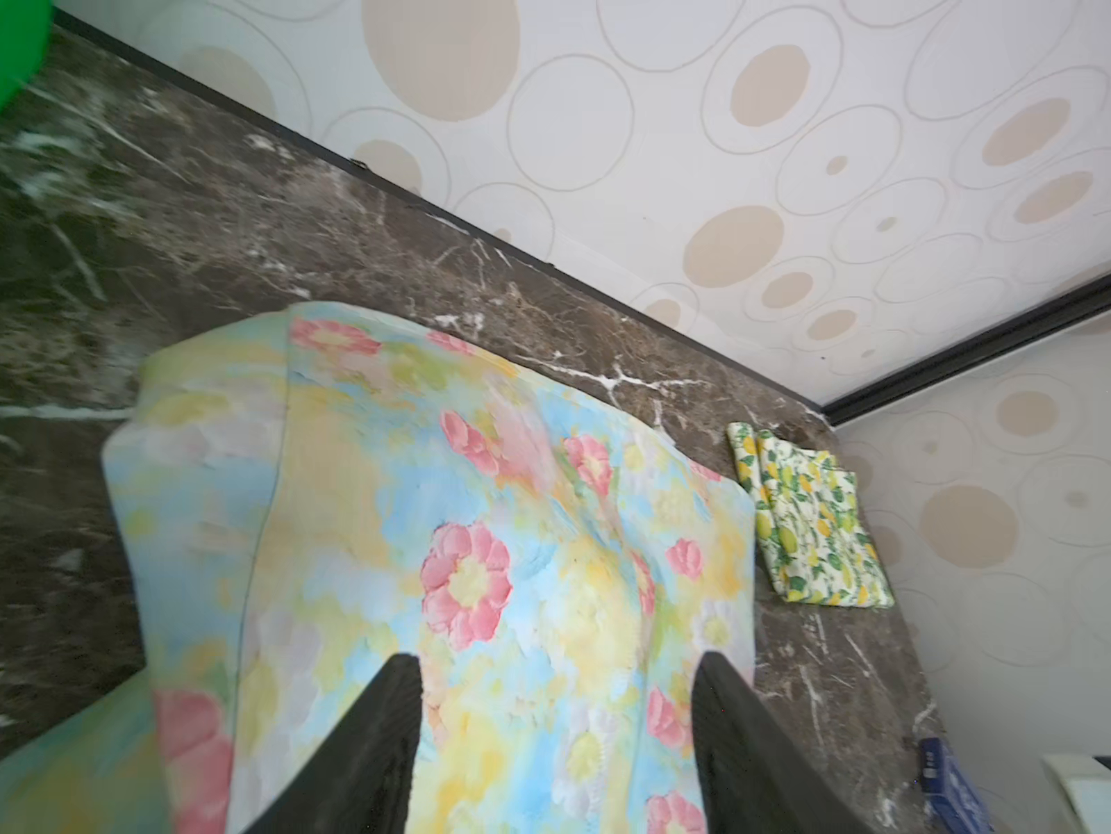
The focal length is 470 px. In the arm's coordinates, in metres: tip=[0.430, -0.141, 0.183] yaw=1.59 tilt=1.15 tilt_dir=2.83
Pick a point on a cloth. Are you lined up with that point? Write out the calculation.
Cloth: at (470, 541)
Where the gripper would land if lowered straight down: (324, 723)
Gap right in the picture ≈ 0.033 m
Gap up in the picture ≈ 0.067 m
Picture right, in the arm's axes = (cos(yaw), sin(yaw)) = (cos(1.59), sin(1.59)) = (-0.019, 1.000)
Picture up, in the arm's axes = (-sin(yaw), cos(yaw)) = (-1.000, -0.019)
Move = gap right · picture right + gap up · picture up = 0.033 · (-0.019, 1.000) + 0.067 · (-1.000, -0.019) = (-0.068, 0.032) m
Goal = tip + move = (0.430, -0.141) + (-0.068, 0.032) = (0.362, -0.109) m
Distance to move = √((-0.068)² + 0.032²) = 0.075 m
Lined up (within 0.02 m)? 0.075 ≥ 0.02, so no
